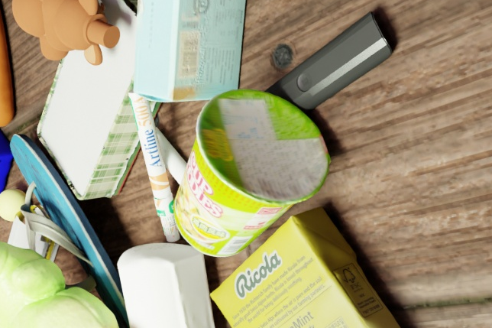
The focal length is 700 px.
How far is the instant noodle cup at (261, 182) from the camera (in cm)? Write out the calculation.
Endpoints: (236, 89), (236, 253)
Real size ≈ 12.3 cm
Size in the image = 253 - 89 = 164 px
Depth = focal length * real size / size in the image = 700 * 12.3 / 164 = 52.5 cm
